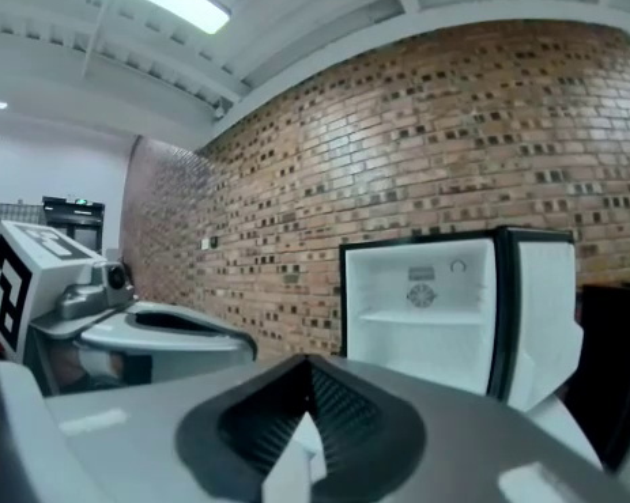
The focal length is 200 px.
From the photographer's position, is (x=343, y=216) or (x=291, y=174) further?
(x=291, y=174)

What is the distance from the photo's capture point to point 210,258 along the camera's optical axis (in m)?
1.71

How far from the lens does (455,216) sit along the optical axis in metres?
0.76

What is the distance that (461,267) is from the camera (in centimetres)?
59.0

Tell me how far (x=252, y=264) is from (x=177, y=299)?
147.6 centimetres

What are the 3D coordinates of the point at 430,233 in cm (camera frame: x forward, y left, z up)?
(81.3, -49.2, 8.0)

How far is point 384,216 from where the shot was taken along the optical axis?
0.93 m

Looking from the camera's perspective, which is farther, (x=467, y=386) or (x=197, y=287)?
(x=197, y=287)

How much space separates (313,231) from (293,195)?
283 mm

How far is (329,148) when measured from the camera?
1102 mm

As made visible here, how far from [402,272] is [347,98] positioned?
3.421 ft

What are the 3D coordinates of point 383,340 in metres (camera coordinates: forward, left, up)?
(0.717, -0.258, -0.334)

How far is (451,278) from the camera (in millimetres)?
607

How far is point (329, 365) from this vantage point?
94mm

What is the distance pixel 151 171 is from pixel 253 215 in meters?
3.47

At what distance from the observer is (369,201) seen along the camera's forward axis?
96.7 cm

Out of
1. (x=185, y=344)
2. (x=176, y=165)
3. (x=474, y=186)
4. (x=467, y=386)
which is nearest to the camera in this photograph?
(x=185, y=344)

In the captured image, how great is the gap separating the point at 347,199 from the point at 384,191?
191 millimetres

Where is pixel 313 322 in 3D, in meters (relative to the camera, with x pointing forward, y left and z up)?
(1.102, 0.006, -0.397)

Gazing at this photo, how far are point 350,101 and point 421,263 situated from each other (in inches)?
39.22

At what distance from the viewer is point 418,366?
0.63 m

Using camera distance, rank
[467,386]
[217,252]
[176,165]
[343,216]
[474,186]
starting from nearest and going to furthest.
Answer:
1. [467,386]
2. [474,186]
3. [343,216]
4. [217,252]
5. [176,165]

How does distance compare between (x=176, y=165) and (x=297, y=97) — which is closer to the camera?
(x=297, y=97)
